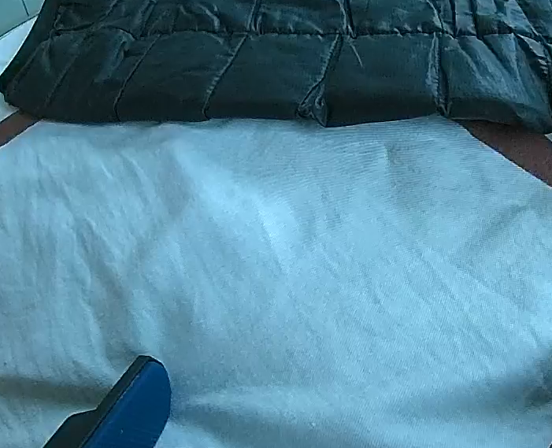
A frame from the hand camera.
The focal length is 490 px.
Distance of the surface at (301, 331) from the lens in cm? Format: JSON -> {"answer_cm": 11.6}
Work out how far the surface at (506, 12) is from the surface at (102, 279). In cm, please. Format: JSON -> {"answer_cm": 17.8}
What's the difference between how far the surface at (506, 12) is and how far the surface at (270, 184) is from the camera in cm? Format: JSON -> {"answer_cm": 2.3}
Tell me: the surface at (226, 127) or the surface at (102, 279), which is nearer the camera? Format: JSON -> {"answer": "surface at (102, 279)"}
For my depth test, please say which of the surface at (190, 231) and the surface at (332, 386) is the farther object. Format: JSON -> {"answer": "surface at (190, 231)"}
